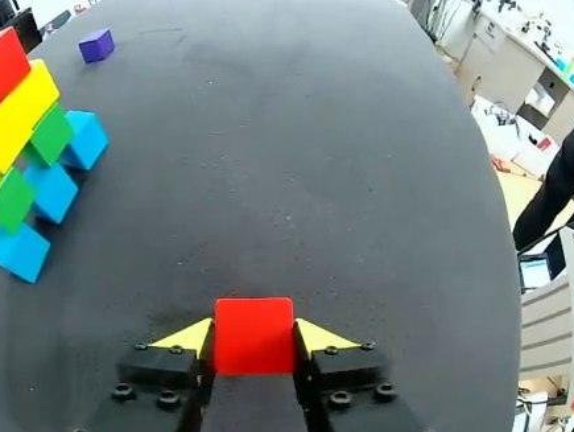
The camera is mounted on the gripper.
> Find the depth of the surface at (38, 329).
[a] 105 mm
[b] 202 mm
[a] 105 mm
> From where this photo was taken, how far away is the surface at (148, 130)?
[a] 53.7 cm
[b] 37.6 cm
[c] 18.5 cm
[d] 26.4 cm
[c] 18.5 cm
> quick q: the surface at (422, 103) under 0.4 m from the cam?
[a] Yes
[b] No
[a] Yes
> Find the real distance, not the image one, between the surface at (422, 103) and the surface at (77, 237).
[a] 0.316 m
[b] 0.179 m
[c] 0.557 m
[a] 0.316 m
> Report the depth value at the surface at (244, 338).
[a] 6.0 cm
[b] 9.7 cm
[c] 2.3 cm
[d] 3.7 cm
[b] 9.7 cm
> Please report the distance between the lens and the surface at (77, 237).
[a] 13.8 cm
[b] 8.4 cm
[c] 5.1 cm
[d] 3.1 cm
[a] 13.8 cm
